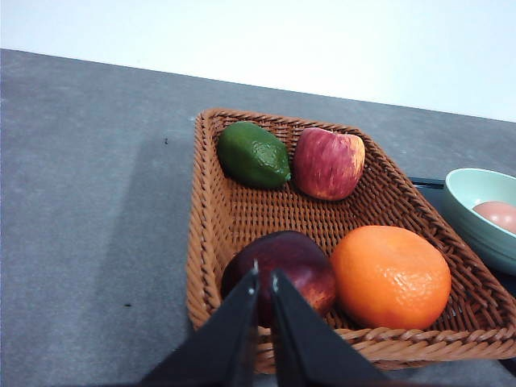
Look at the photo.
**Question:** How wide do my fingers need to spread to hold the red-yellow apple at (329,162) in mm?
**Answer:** 69

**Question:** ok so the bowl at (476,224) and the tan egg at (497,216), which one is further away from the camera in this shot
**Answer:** tan egg

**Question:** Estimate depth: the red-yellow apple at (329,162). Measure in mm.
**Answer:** 340

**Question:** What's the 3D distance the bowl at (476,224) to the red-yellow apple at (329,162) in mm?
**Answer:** 136

